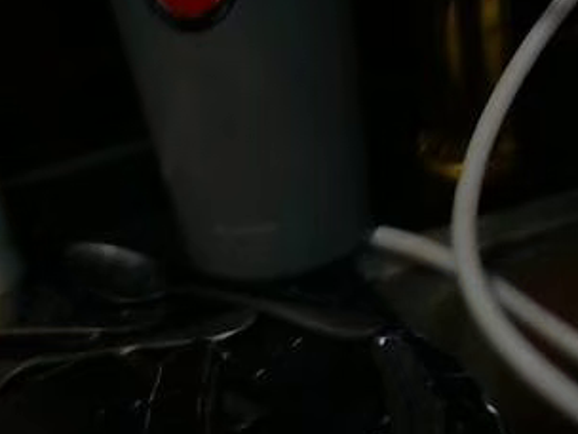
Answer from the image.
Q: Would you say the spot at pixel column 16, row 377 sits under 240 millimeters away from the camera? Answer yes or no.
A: No.
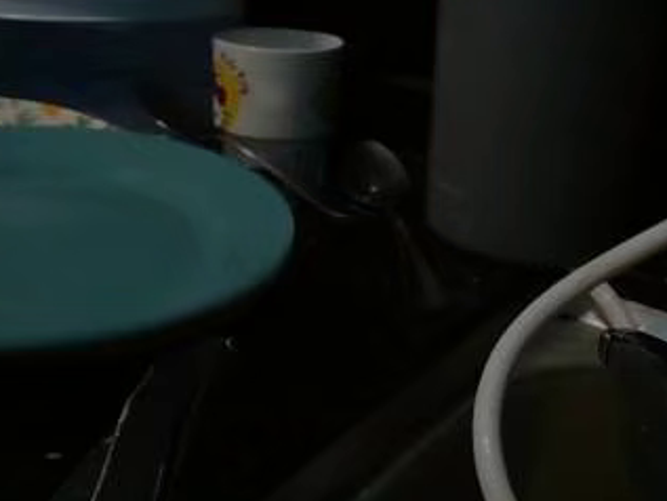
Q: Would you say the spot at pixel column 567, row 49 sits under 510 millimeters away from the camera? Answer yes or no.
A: Yes.
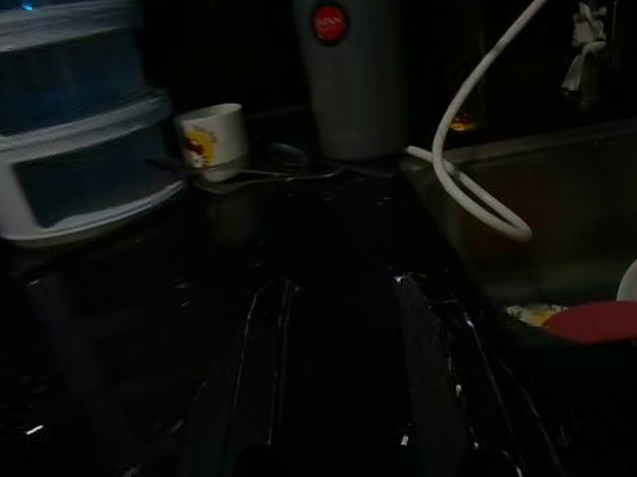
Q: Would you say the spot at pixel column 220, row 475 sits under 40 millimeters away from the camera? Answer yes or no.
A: No.
